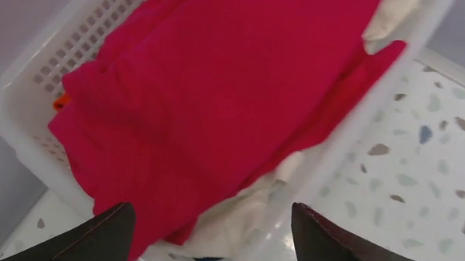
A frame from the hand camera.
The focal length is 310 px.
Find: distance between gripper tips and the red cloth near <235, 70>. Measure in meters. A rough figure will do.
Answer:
0.12 m.
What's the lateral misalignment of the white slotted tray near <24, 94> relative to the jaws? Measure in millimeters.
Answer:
Left: 170 mm.
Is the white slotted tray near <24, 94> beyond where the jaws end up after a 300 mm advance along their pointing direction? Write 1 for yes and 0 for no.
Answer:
0
